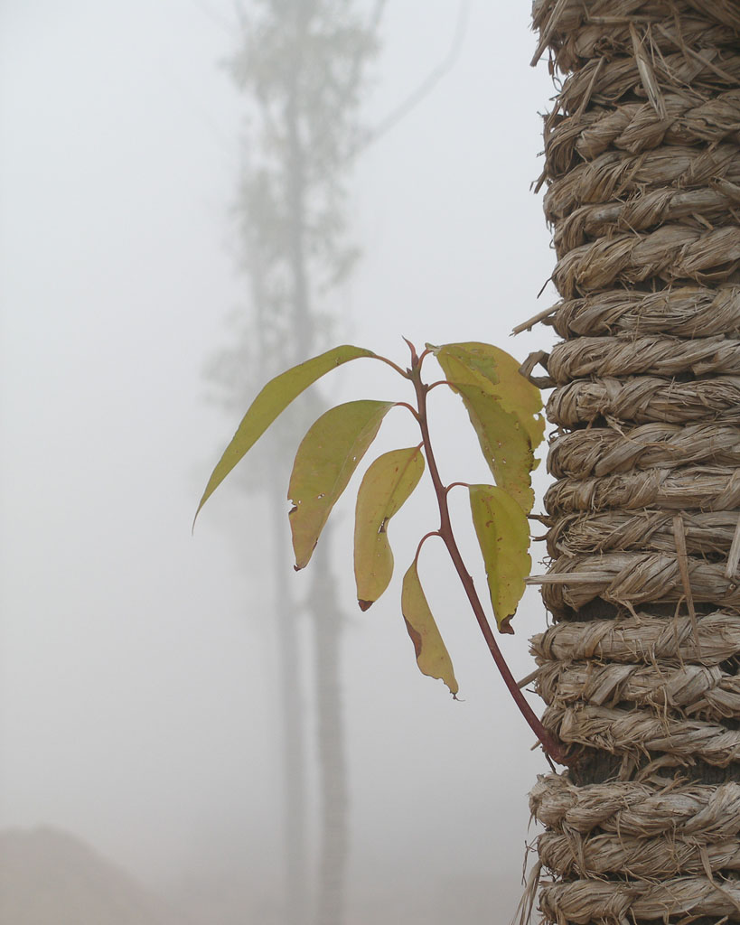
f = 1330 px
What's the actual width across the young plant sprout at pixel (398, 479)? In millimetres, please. roughly 135 millimetres
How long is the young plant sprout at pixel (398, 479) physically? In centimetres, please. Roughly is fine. roughly 21 centimetres
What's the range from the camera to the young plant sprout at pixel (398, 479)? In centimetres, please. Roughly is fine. roughly 61 centimetres
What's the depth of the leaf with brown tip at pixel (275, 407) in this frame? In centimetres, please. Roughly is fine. roughly 58 centimetres
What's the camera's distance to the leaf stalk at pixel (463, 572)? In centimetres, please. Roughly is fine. roughly 59 centimetres
